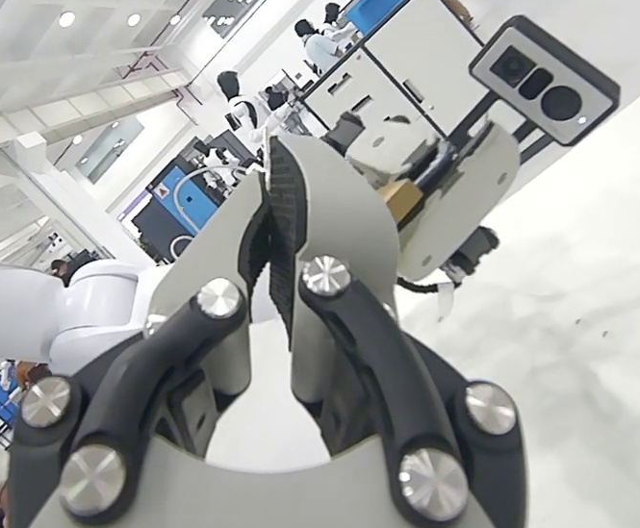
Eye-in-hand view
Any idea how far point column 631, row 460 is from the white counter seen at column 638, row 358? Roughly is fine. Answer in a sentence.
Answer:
The actual distance between point column 631, row 460 and the white counter seen at column 638, row 358 is close to 6 centimetres.
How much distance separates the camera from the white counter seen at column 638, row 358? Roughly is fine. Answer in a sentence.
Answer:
The range from the camera to the white counter seen at column 638, row 358 is 29 centimetres.
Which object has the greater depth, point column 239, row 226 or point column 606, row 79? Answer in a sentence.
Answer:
For point column 239, row 226 versus point column 606, row 79, the deeper object is point column 606, row 79.
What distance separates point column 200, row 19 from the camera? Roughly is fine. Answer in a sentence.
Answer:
Relative to the camera, point column 200, row 19 sits at a depth of 545 centimetres.
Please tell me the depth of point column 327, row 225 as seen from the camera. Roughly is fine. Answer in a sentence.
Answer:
Point column 327, row 225 lies at roughly 10 centimetres from the camera.
